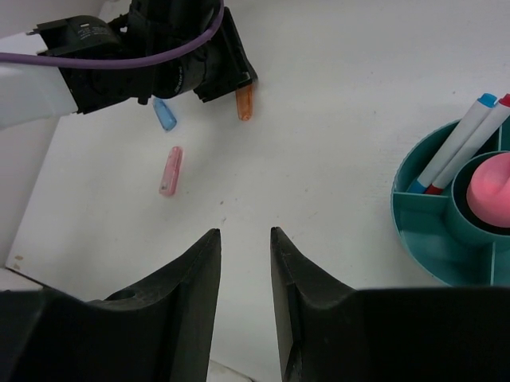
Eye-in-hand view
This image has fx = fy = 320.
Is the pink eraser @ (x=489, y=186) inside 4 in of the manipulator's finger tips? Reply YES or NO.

NO

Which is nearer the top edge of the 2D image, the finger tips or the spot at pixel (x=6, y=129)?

the spot at pixel (x=6, y=129)

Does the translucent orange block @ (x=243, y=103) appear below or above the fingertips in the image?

above

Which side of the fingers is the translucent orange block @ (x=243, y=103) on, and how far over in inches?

0.5 left

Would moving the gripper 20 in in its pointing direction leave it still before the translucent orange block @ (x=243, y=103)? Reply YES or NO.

NO

